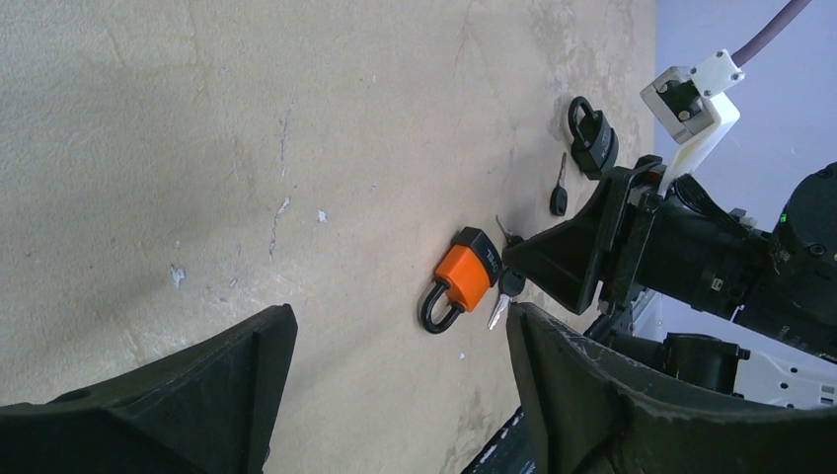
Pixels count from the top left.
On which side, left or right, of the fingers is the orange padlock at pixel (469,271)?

Right.

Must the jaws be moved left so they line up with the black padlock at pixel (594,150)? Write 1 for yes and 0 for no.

0

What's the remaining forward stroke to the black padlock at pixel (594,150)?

About 26.6 cm.

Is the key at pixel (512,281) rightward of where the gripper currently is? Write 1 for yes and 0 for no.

1

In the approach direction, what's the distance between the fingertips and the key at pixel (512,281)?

About 13.1 cm.

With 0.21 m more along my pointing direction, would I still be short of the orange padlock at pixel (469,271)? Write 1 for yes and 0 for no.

0

